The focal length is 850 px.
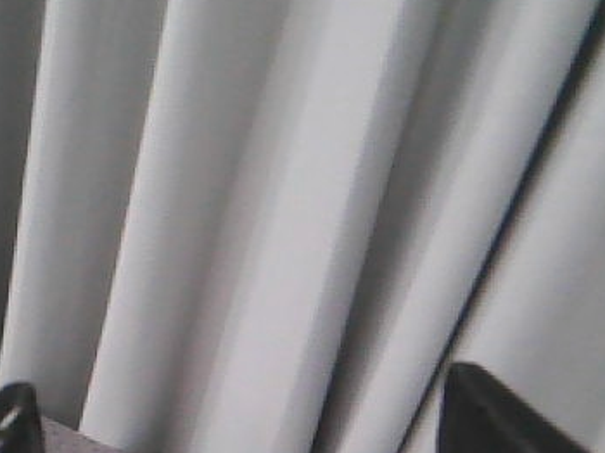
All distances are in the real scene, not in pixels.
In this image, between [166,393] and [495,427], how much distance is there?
2.051ft

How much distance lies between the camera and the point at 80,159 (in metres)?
0.64

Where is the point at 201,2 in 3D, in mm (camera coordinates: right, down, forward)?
(-66, -145, 546)

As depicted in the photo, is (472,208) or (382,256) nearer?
(472,208)

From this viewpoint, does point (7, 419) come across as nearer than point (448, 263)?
Yes

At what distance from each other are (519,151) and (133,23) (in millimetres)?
277

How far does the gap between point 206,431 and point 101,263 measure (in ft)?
0.53

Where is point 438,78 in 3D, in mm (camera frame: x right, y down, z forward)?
(88, -97, 563)

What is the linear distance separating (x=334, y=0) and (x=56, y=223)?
28.3 cm

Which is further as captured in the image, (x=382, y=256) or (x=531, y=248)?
(x=382, y=256)

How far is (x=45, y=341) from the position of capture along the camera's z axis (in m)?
0.71

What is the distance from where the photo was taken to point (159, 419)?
70.4 centimetres

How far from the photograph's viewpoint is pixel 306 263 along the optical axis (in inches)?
22.98

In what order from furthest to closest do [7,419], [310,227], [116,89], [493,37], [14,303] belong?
[14,303] > [116,89] > [310,227] > [493,37] > [7,419]

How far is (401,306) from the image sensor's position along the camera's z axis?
0.58m

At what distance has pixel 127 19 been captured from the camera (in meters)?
0.59

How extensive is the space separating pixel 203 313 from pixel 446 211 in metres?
0.22

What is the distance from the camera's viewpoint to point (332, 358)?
0.62m

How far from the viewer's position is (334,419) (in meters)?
0.65

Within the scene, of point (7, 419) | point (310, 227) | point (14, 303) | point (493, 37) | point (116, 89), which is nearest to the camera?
point (7, 419)

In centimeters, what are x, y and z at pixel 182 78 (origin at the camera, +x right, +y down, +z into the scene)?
(-8.1, -9.9, 56.6)

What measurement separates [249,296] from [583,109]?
0.26 metres

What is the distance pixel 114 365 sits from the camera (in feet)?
2.19
